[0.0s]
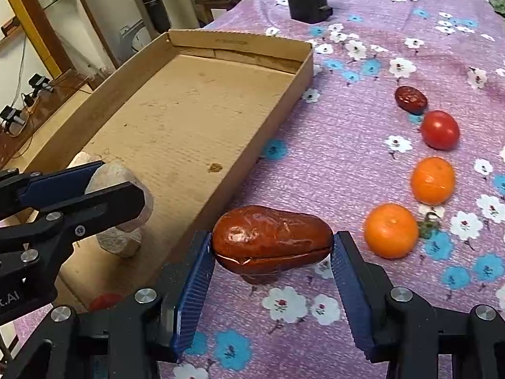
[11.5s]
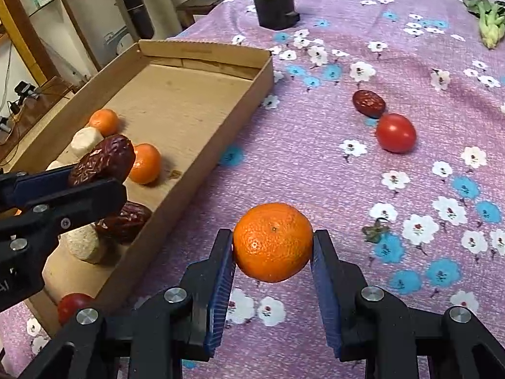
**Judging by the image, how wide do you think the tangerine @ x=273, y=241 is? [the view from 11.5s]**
Approximately 3.0 centimetres.

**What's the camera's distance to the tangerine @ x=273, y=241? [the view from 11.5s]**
Approximately 10.6 centimetres.

